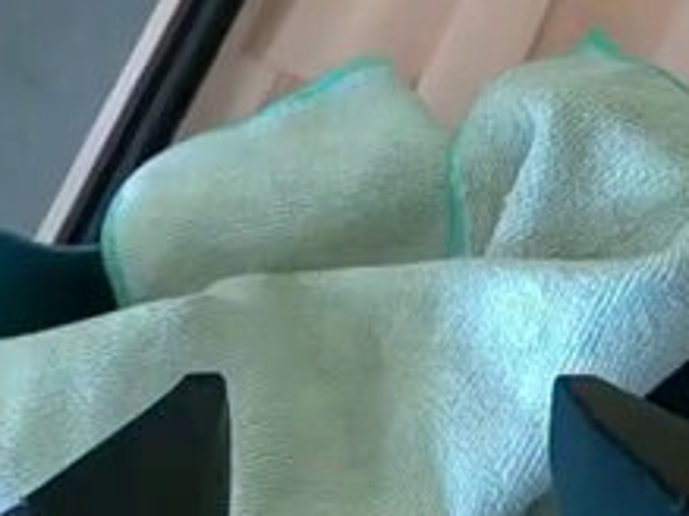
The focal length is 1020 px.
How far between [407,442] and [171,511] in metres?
0.230

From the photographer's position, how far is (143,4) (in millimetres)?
1541

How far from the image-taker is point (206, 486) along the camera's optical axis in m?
0.088

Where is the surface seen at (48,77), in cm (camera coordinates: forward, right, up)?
(156.5, -46.2, 28.2)

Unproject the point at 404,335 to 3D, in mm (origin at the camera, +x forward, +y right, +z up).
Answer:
(316, 18, -24)

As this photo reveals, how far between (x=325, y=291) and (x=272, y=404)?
5.2cm

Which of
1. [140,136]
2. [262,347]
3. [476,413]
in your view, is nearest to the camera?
[476,413]

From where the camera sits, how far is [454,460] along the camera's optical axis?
28.9 cm

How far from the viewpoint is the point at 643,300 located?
260 millimetres

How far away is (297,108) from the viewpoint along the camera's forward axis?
37.3cm

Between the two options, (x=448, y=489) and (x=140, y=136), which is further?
(x=140, y=136)

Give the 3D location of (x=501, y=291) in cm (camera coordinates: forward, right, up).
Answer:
(28.9, 4.4, -0.9)

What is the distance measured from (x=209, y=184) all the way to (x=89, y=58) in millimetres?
1255

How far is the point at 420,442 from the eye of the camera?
0.298 metres

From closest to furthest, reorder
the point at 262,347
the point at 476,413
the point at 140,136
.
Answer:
1. the point at 476,413
2. the point at 262,347
3. the point at 140,136

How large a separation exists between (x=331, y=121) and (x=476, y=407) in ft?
0.404

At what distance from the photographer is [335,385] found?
0.325 meters

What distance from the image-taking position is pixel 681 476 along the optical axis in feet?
0.268

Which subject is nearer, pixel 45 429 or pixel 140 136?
pixel 45 429

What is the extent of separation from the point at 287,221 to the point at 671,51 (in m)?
0.180

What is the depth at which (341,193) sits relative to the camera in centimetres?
35.5

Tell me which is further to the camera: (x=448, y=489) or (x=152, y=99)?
(x=152, y=99)

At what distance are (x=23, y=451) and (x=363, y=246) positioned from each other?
0.131 m
